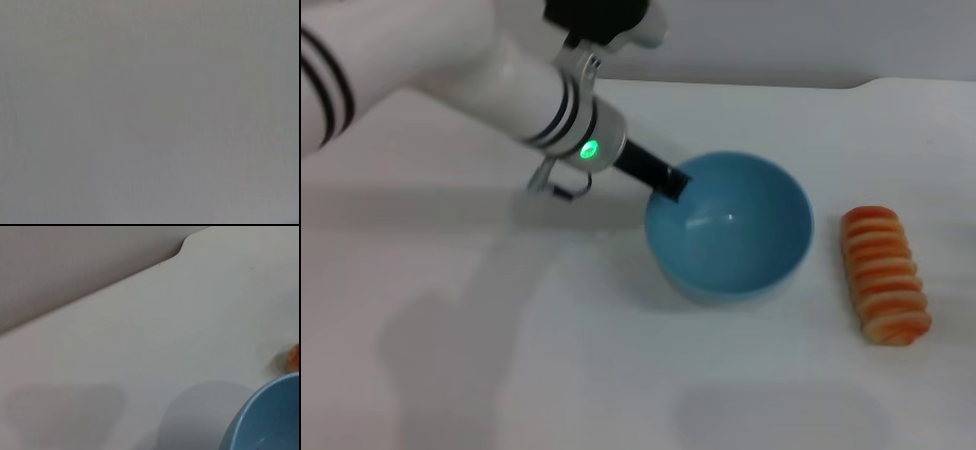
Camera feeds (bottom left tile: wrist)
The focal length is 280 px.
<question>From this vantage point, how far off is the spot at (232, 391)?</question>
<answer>30.0 centimetres</answer>
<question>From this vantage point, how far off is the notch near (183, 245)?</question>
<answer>42.0 centimetres</answer>
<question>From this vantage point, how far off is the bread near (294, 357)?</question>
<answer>31.8 centimetres</answer>
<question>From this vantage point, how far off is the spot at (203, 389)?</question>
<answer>29.5 centimetres</answer>
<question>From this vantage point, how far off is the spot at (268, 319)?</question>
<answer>36.8 centimetres</answer>
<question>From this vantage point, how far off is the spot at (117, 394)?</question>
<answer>27.5 centimetres</answer>
